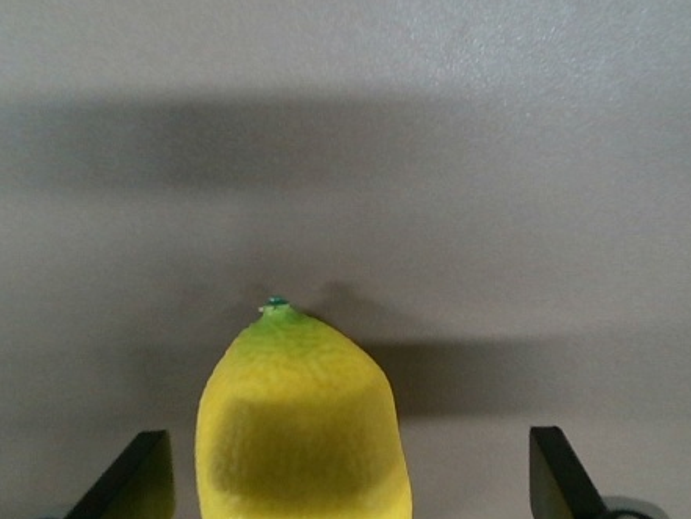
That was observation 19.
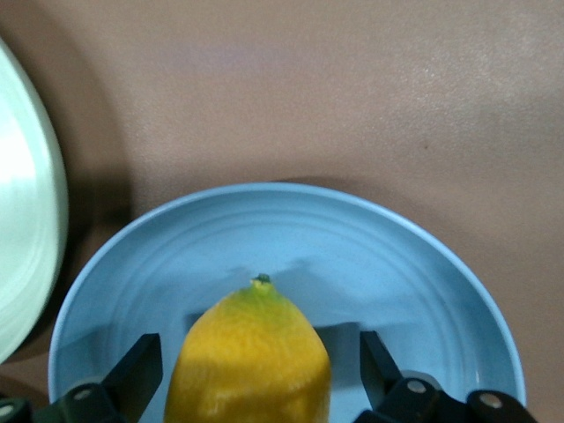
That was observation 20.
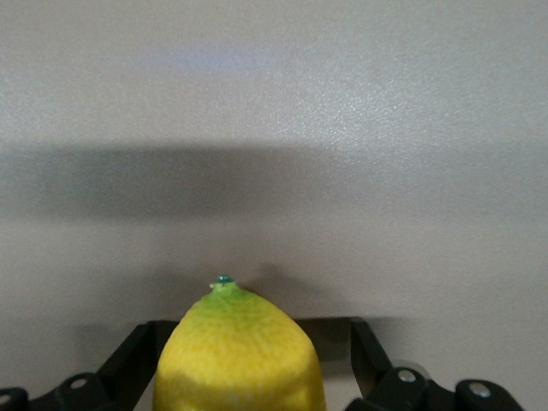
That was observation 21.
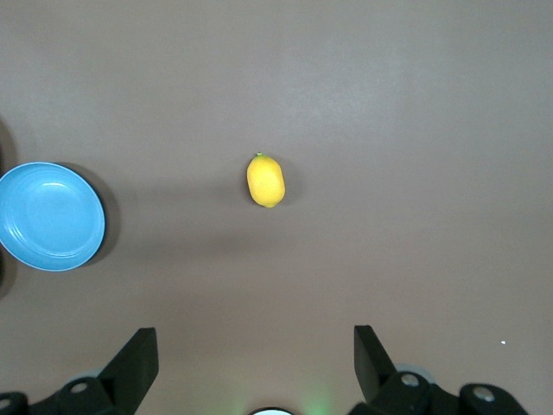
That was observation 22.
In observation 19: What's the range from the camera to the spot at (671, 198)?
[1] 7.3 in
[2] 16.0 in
1

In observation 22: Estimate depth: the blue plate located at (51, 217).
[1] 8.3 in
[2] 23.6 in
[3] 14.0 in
2

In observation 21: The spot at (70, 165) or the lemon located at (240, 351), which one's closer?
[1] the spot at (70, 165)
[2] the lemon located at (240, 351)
2

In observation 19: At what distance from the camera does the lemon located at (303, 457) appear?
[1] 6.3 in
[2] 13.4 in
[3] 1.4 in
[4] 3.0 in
1

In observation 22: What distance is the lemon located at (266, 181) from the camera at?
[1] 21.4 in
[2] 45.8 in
1

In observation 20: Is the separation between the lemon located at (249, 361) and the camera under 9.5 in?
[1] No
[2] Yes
2

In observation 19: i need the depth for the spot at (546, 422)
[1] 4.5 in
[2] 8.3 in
2

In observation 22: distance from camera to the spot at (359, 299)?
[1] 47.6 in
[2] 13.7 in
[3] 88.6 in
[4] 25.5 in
4

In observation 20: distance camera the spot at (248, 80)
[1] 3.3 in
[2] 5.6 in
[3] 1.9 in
2

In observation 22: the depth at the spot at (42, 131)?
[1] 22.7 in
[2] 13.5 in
1

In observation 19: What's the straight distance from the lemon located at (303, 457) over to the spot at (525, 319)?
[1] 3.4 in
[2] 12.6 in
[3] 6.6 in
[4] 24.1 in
1

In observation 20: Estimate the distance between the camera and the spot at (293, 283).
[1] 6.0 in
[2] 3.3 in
1

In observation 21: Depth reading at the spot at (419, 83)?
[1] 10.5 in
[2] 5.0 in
2

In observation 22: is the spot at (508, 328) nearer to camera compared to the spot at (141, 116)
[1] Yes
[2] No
2

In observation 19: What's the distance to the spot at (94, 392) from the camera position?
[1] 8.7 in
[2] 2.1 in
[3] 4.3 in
1

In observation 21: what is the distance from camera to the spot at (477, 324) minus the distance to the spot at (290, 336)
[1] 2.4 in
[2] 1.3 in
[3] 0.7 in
2

